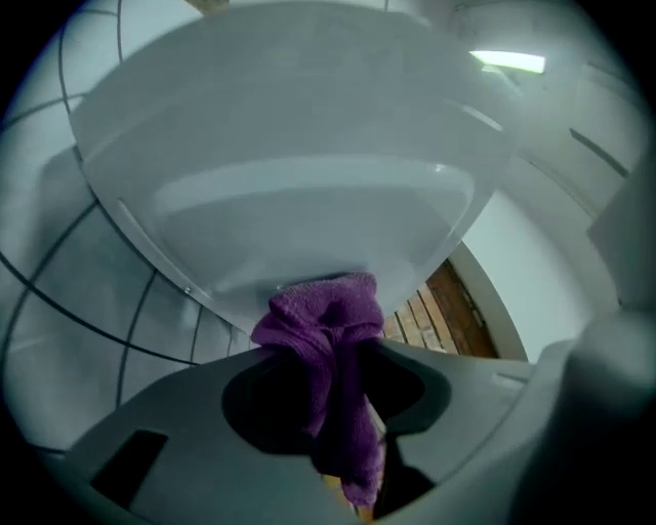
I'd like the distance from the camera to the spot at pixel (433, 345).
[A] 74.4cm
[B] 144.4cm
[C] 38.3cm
C
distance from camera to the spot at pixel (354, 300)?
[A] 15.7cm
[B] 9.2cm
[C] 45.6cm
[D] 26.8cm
B
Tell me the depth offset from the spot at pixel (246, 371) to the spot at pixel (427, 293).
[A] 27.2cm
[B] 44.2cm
B
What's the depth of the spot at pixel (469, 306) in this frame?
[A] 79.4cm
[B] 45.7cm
B
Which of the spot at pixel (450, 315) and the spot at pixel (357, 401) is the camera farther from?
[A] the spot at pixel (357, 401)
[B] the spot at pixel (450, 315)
B
